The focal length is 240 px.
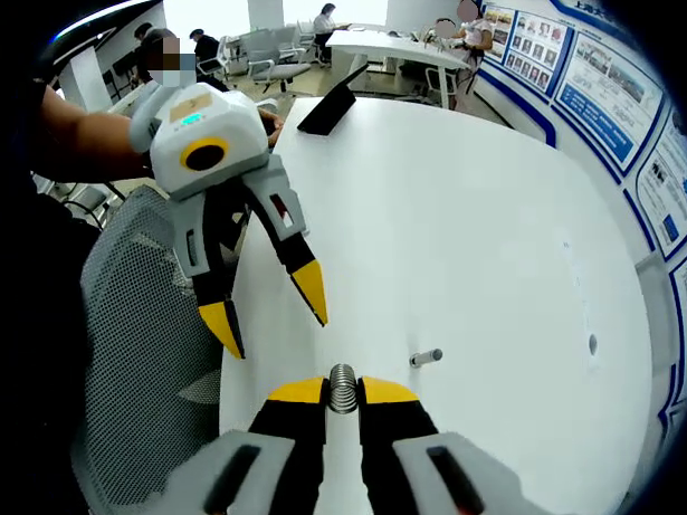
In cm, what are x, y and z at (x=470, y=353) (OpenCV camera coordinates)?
(15.0, 11.1, 23.1)

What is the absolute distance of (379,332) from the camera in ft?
0.805

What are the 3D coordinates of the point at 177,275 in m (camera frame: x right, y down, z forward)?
(-0.199, 0.019, 0.231)

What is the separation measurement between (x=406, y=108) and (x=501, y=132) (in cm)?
31.1

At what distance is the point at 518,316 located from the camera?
25.2 centimetres

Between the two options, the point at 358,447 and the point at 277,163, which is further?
the point at 358,447

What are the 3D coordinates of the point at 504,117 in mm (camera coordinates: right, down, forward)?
(2096, -1866, 2151)

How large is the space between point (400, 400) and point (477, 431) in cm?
22.2

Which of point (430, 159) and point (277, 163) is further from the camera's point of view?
point (430, 159)

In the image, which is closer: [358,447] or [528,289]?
[358,447]

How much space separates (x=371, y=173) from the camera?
373 mm

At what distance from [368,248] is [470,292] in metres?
0.146

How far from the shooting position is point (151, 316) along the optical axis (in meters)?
0.187

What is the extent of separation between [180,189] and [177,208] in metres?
0.024

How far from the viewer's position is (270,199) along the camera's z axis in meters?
0.156

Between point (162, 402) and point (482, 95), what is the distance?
4.198 meters

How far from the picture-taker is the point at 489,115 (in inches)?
87.34

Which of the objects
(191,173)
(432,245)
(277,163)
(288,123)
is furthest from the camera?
(288,123)

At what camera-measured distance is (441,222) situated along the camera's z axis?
1.066ft

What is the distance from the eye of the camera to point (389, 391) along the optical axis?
8.5cm

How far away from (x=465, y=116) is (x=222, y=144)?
2.336ft

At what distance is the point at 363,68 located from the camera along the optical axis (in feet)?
1.418

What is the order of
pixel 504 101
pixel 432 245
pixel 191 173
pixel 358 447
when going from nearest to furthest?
pixel 191 173
pixel 358 447
pixel 432 245
pixel 504 101
